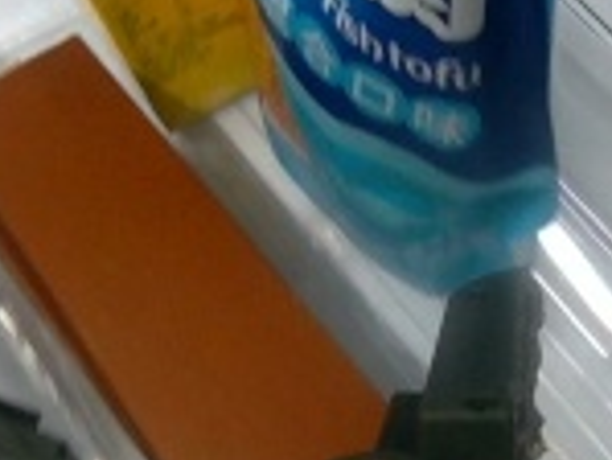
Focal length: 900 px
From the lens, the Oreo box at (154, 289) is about 22.3 centimeters away.
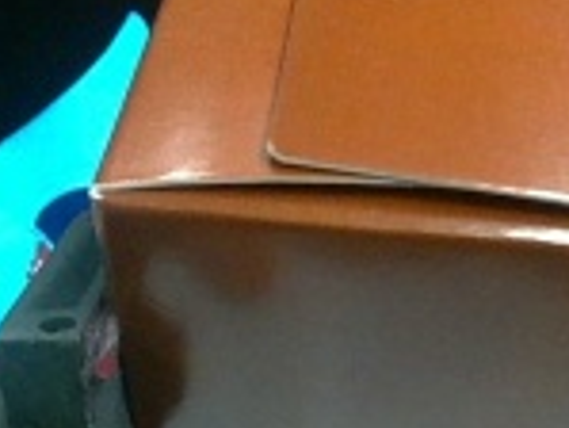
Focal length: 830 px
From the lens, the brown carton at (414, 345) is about 7.6 centimeters away.
